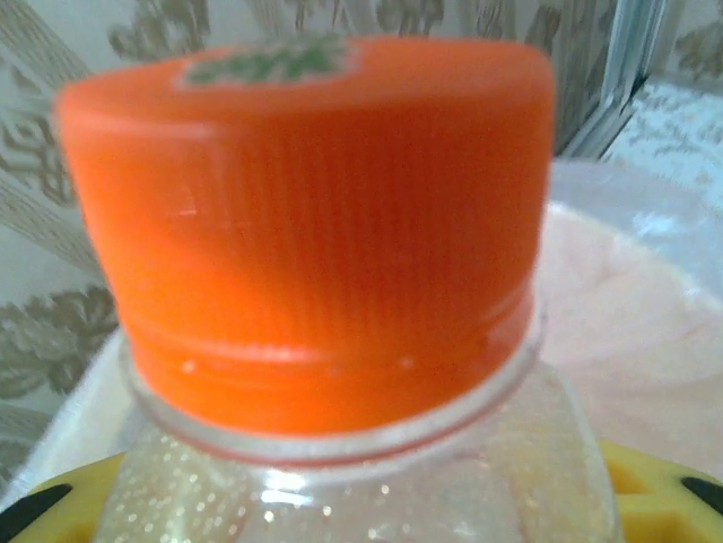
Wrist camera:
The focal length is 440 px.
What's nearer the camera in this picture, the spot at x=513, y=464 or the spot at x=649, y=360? the spot at x=513, y=464
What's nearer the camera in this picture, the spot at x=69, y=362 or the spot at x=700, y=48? the spot at x=69, y=362
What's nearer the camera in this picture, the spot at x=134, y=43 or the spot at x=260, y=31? the spot at x=134, y=43
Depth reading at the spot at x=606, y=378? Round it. about 8in
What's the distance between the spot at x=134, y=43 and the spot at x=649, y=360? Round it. about 10in
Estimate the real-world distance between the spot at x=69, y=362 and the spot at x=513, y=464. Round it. about 9in
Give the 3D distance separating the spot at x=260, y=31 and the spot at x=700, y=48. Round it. about 22in
